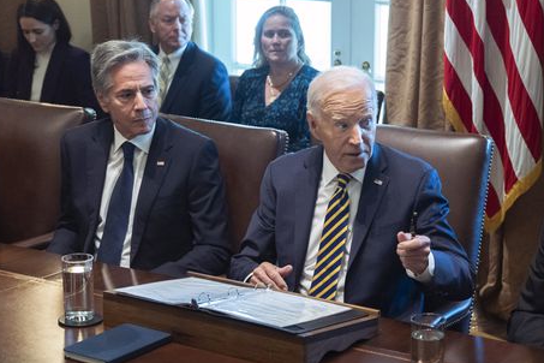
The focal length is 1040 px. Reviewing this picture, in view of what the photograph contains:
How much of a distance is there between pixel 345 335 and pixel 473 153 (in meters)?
0.99

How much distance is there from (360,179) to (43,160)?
1369mm

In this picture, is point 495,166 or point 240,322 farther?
point 495,166

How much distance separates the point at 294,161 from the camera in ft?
9.50

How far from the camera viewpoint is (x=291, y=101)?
4.35 meters

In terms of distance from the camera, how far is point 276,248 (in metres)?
2.86

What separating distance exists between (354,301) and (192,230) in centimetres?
72

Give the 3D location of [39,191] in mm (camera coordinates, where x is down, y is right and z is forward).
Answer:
(36, -804, 3681)

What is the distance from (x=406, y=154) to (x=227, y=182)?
25.3 inches

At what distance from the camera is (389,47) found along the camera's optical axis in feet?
15.0

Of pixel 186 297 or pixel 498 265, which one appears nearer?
pixel 186 297

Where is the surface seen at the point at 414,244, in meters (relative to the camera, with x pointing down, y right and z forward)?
(0.15, 0.34, 2.43)

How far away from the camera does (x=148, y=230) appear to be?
319 cm

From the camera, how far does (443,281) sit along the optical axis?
2603mm

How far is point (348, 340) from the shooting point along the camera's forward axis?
6.76 ft

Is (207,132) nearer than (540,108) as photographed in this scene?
Yes

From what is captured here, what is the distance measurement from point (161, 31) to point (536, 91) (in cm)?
174

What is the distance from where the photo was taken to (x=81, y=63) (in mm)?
5426

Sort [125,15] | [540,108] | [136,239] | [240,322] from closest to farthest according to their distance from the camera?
[240,322], [136,239], [540,108], [125,15]

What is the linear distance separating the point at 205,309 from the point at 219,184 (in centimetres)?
113

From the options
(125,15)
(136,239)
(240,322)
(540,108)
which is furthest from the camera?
(125,15)

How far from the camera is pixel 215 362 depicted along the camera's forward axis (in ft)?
6.69

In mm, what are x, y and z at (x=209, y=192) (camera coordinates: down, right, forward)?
(35, -188, 3181)
